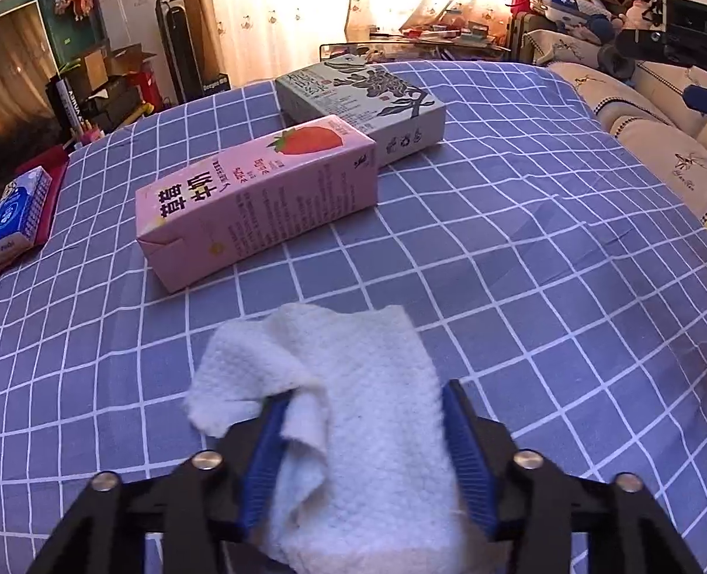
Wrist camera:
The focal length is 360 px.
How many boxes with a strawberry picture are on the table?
Just one
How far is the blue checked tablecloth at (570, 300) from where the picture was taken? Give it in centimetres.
Around 14.9 cm
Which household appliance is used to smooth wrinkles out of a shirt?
An iron
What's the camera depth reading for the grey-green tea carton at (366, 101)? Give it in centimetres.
Around 21.6 cm
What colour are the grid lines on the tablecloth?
White
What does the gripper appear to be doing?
It appears to be gripping a crumpled white tissue or cloth on the table.
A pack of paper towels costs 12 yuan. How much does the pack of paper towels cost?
The pack of paper towels costs 12 yuan.
